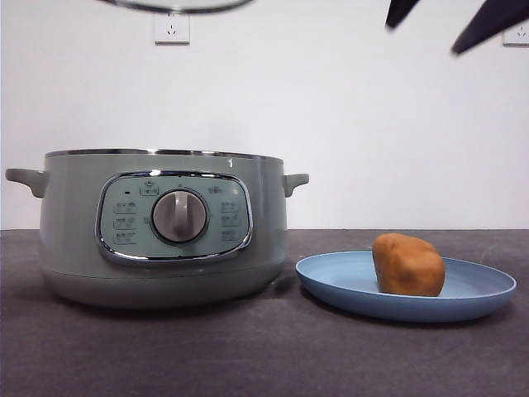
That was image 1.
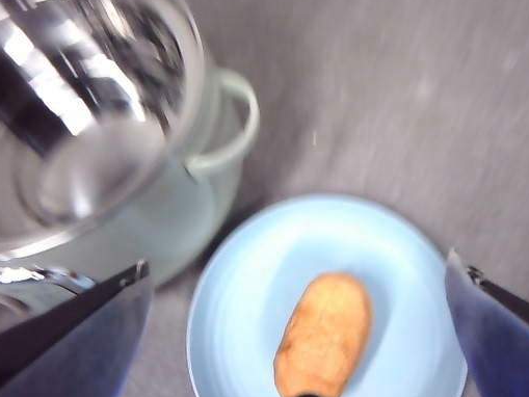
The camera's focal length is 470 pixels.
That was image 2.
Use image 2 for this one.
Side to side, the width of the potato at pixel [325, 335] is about 5 centimeters.
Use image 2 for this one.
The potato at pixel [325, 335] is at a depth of 30 centimeters.
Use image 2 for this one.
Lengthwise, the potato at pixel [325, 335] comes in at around 8 centimeters.
